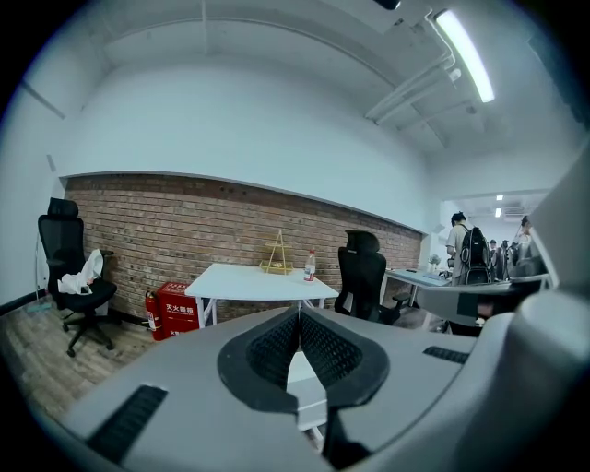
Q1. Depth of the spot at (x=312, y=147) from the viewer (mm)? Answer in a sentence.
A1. The spot at (x=312, y=147) is at a depth of 1177 millimetres.

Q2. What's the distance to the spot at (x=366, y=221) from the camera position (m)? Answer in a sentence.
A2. From the viewpoint of this photo, the spot at (x=366, y=221) is 1.597 metres away.

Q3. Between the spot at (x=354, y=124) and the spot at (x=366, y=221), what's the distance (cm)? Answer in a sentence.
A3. The vector from the spot at (x=354, y=124) to the spot at (x=366, y=221) has a length of 120.7 centimetres.

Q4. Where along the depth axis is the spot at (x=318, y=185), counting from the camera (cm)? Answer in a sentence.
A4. The z-distance from the camera to the spot at (x=318, y=185) is 121.7 centimetres.

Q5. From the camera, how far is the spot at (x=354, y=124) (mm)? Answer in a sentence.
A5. The distance from the camera to the spot at (x=354, y=124) is 1343 millimetres.

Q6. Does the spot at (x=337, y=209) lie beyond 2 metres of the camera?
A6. No

